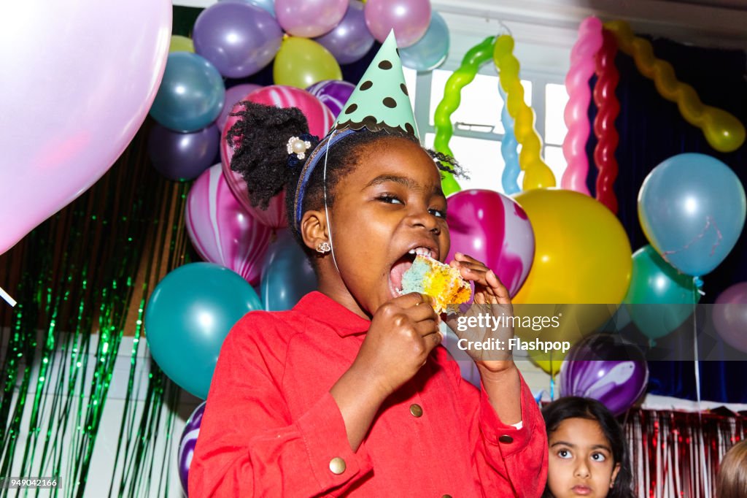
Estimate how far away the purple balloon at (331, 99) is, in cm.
282.2
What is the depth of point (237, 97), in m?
3.188
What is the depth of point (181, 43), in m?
3.340
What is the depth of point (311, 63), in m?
3.227
